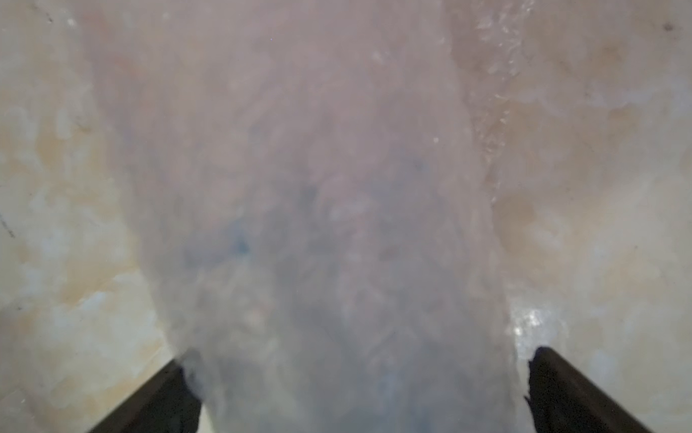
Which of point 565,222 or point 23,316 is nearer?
point 565,222

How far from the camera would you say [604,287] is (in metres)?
0.134

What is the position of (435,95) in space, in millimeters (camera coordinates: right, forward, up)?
(34, 126, 43)

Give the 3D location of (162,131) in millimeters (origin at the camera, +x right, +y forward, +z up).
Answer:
(-78, 146, 34)

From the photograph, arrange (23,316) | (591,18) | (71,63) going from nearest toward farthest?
(591,18), (71,63), (23,316)

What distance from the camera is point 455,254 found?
139 millimetres

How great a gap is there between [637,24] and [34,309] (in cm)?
28.7

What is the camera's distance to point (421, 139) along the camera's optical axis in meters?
0.130

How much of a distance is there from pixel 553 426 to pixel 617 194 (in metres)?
0.086

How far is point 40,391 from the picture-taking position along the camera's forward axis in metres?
0.189

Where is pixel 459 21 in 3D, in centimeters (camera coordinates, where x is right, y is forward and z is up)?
(4.2, 11.9, 6.7)

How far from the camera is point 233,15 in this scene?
126 millimetres

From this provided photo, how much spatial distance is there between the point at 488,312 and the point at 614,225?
5.8 cm

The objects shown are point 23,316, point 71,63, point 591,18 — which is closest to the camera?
point 591,18

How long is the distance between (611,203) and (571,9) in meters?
0.069

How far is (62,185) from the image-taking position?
16.0 cm

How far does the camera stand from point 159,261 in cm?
16.1

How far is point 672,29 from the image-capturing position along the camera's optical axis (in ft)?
0.359

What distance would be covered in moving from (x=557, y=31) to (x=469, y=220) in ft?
0.236

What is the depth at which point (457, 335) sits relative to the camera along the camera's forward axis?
146mm

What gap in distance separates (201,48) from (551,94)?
136mm

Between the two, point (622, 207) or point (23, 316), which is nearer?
point (622, 207)

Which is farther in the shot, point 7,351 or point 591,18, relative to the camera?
point 7,351
